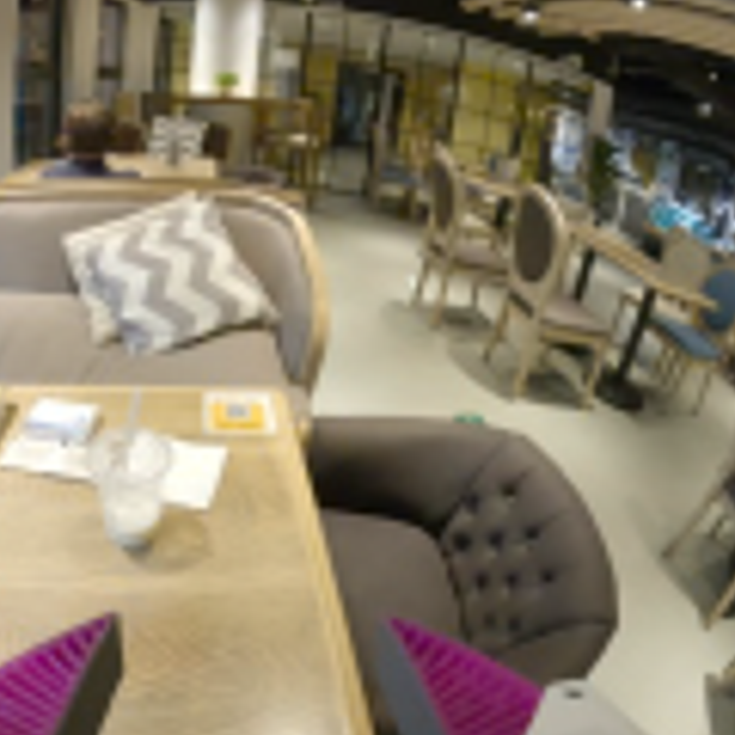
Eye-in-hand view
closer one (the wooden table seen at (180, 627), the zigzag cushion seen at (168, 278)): wooden table
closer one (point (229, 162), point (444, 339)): point (444, 339)
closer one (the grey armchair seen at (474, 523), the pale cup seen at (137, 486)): pale cup
